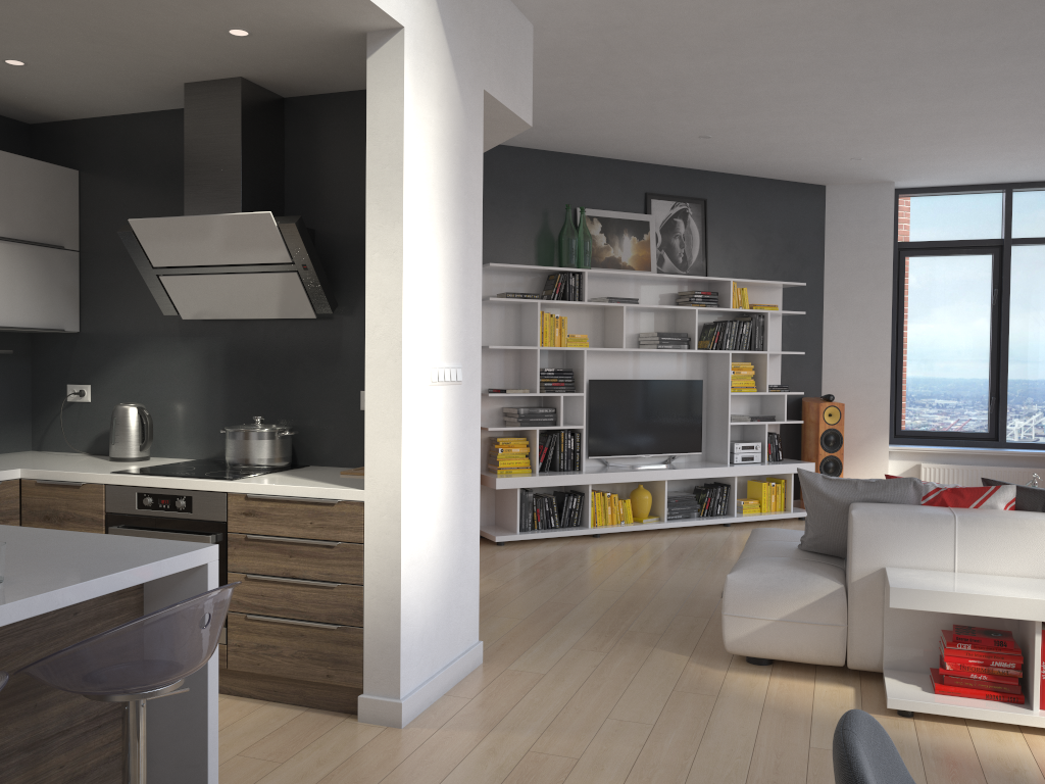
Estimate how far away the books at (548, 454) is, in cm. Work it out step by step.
Opposite edges: (548, 432), (546, 471)
Physical size ≈ 30.4 cm
Apparent size = sqrt((548 - 546)^2 + (471 - 432)^2) = 39 px
Focal length ≈ 900 px
Depth = focal length * physical size / apparent size = 900 * 30.4 / 39 = 701.5 cm
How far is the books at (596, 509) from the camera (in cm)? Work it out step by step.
Opposite edges: (597, 491), (596, 527)
Physical size ≈ 27.8 cm
Apparent size = sqrt((597 - 596)^2 + (527 - 491)^2) = 36 px
Depth = focal length * physical size / apparent size = 900 * 27.8 / 36 = 695.0 cm
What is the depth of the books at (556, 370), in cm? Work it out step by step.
Opposite edges: (539, 371), (572, 371)
Physical size ≈ 25.5 cm
Apparent size = 572 - 539 = 33 px
Depth = focal length * physical size / apparent size = 900 * 25.5 / 33 = 695.5 cm
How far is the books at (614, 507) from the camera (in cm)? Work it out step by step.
Opposite edges: (613, 493), (616, 525)
Physical size ≈ 25.0 cm
Apparent size = sqrt((616 - 613)^2 + (525 - 493)^2) = 32 px
Depth = focal length * physical size / apparent size = 900 * 25.0 / 32 = 703.1 cm
